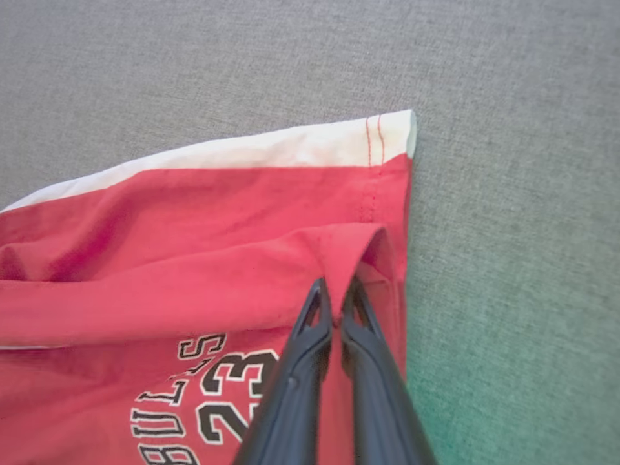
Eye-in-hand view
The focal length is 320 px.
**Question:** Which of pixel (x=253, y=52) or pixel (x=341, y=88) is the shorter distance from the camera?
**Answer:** Pixel (x=341, y=88).

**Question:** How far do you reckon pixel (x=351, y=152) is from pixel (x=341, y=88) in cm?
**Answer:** 4.1 centimetres.

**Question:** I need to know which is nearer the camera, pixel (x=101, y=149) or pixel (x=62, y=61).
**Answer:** Pixel (x=101, y=149).

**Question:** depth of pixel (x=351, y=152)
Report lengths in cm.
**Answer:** 15.3 centimetres.

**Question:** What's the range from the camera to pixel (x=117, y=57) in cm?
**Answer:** 24.0 centimetres.

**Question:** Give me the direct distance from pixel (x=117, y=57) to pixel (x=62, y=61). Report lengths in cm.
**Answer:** 6.9 centimetres.

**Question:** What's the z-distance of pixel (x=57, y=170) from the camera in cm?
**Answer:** 23.9 centimetres.

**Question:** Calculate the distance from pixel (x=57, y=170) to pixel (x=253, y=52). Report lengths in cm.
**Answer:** 16.9 centimetres.

